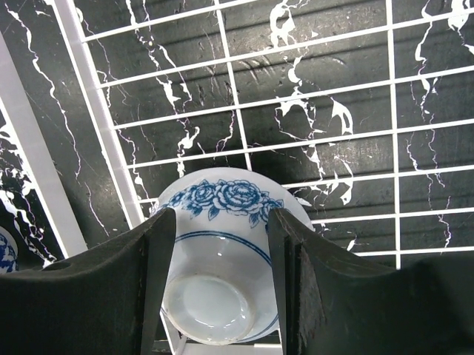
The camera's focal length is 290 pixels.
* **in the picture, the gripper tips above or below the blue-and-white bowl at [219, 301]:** Above.
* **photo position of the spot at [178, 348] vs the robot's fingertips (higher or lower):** Lower.
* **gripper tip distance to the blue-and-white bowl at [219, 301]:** 1.9 inches.
